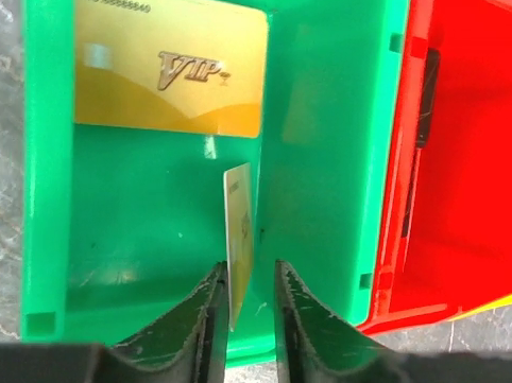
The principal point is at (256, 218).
<question>xyz of the gold card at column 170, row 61 relative to the camera, in meters, axes x right, y down, z forward.</question>
<answer>(-0.036, -0.066, 0.174)</answer>
